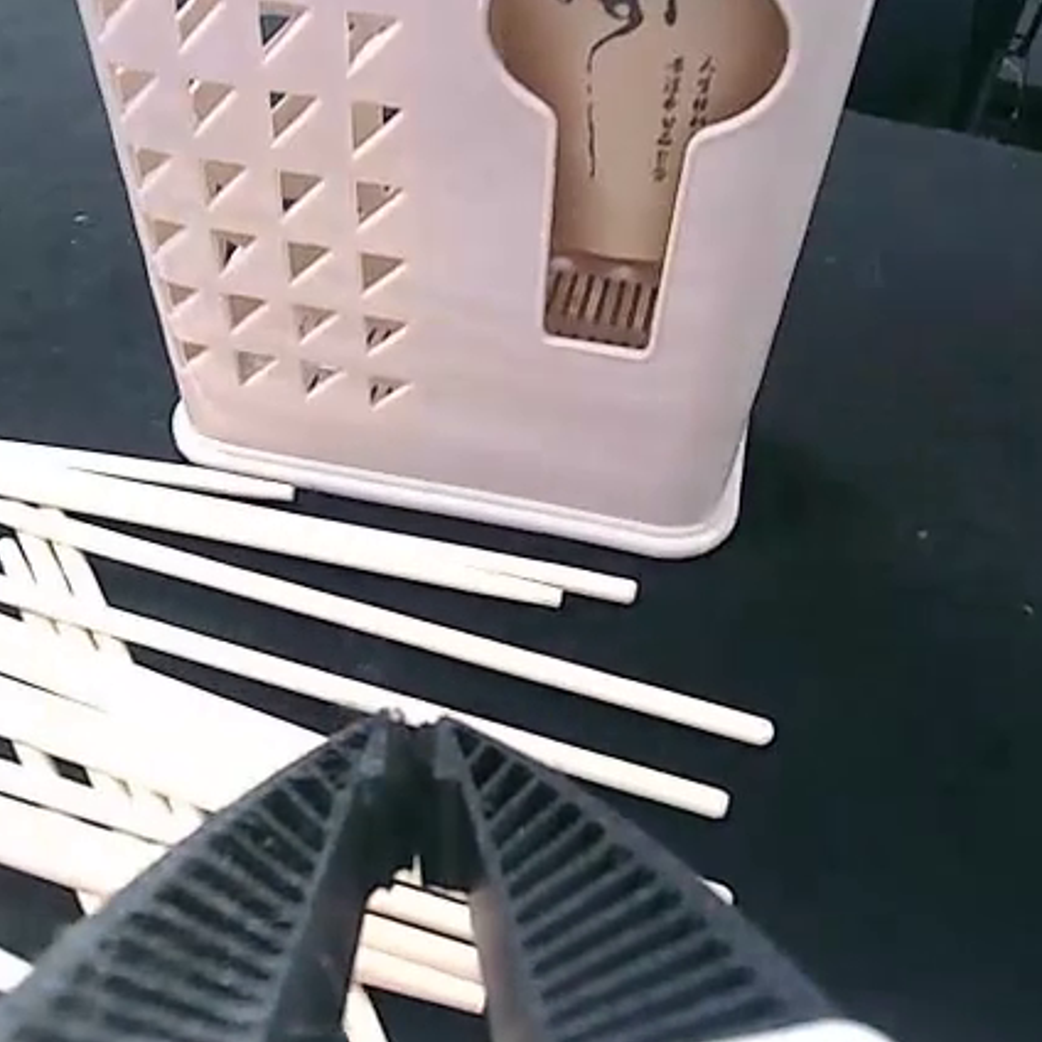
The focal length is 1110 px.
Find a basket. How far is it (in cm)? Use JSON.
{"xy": [458, 215], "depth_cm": 22.1}
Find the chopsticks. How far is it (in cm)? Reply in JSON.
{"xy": [222, 573], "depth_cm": 24.3}
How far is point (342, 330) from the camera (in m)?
0.249
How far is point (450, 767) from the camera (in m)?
0.121
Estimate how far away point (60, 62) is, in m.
0.371
